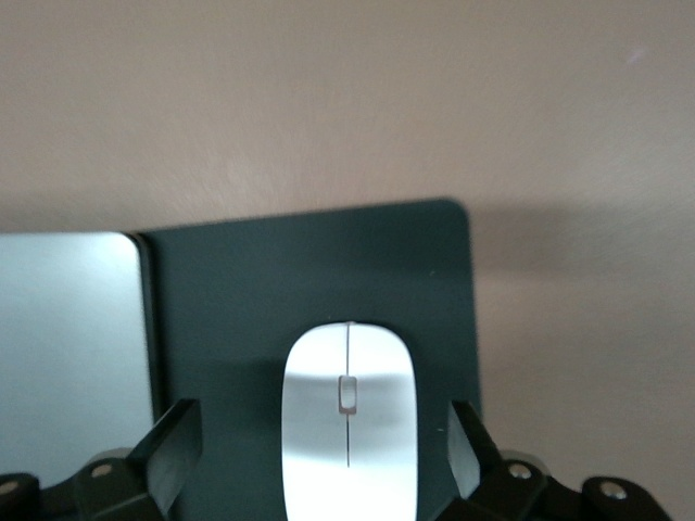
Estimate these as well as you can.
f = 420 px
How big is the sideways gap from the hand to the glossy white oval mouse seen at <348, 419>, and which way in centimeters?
Right: 1 centimetre
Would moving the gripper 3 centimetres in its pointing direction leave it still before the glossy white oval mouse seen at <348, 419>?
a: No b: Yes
a
